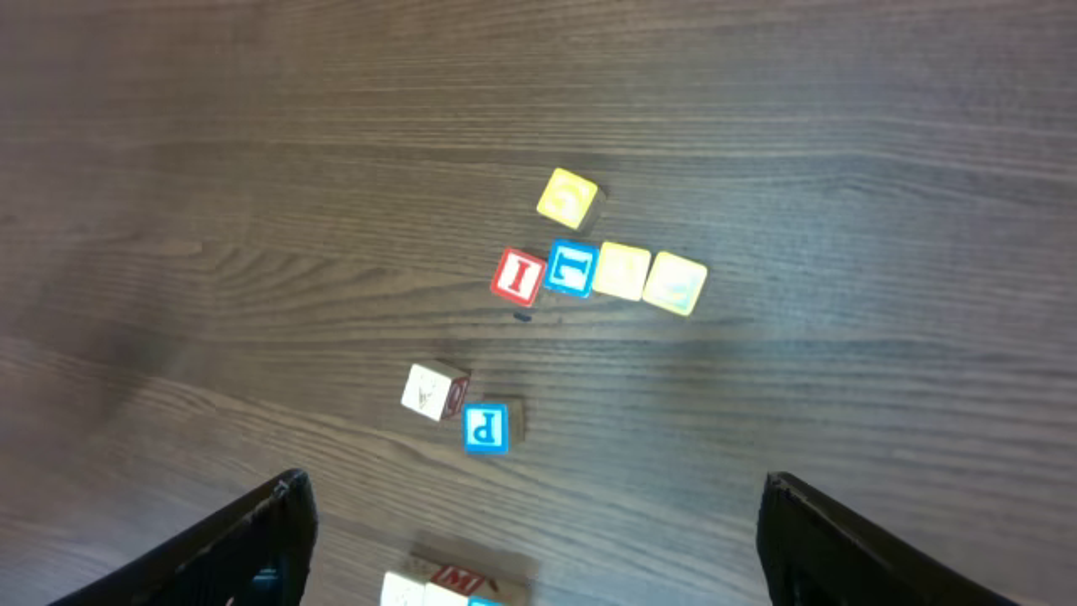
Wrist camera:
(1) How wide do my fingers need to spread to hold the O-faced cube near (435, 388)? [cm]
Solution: Around 3.7 centimetres
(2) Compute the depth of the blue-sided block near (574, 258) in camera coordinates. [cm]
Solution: Around 33.0 centimetres
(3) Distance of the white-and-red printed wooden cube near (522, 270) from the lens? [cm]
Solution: Around 34.0 centimetres
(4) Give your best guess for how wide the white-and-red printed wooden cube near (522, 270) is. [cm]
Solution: Around 2.8 centimetres
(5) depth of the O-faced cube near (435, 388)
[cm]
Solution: Around 35.6 centimetres
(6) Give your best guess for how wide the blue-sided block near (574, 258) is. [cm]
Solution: Around 2.8 centimetres
